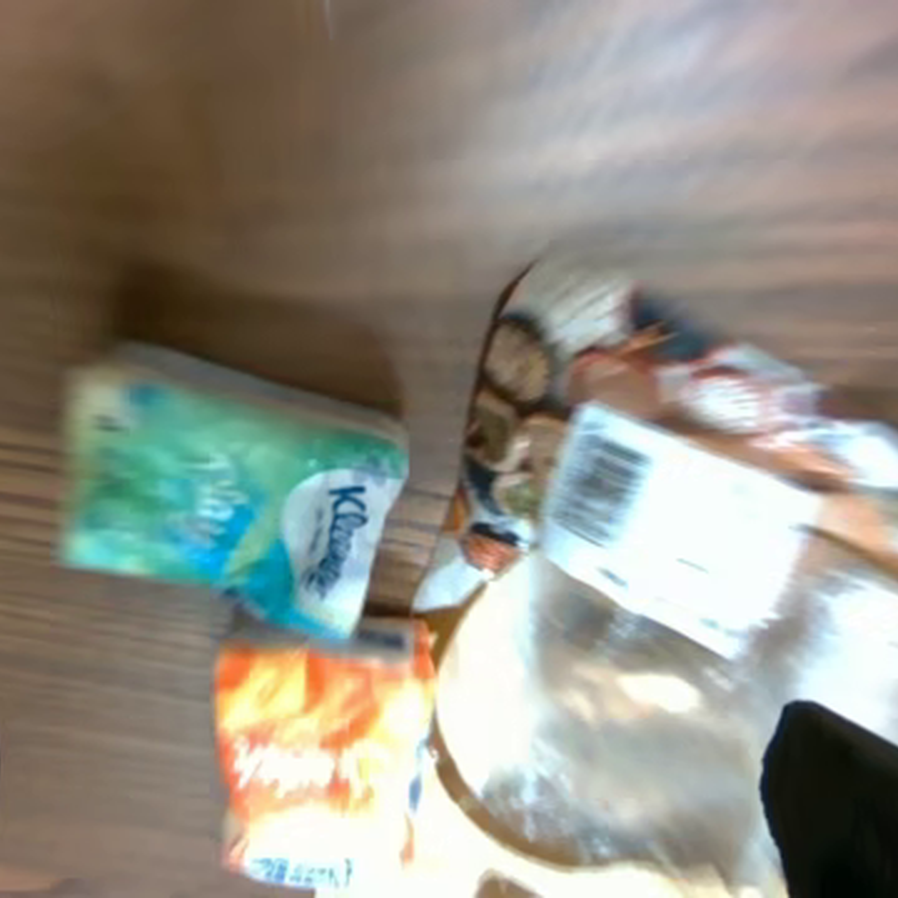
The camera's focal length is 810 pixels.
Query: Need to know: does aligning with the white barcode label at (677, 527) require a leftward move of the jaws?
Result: no
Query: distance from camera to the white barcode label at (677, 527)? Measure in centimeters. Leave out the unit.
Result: 17.3
